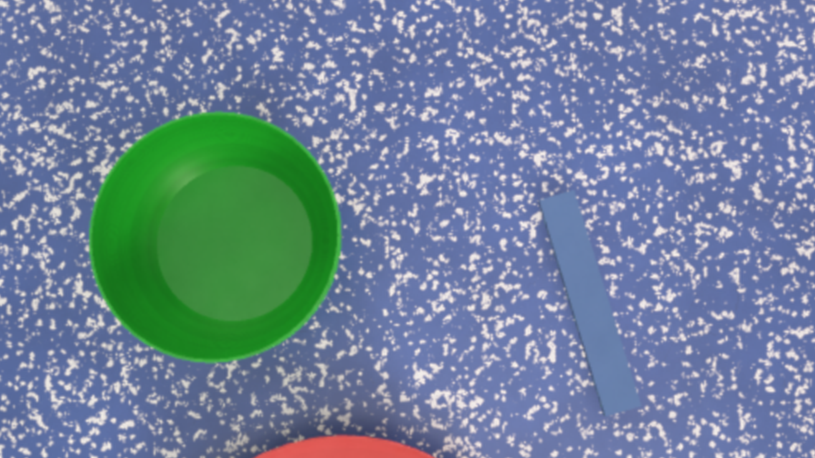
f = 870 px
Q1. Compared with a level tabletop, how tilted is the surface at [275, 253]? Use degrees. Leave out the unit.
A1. 0

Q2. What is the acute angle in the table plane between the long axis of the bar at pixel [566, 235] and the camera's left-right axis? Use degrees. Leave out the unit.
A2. 74

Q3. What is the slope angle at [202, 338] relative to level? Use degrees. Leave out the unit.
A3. 59

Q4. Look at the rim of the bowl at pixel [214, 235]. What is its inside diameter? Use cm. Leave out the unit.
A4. 10.5

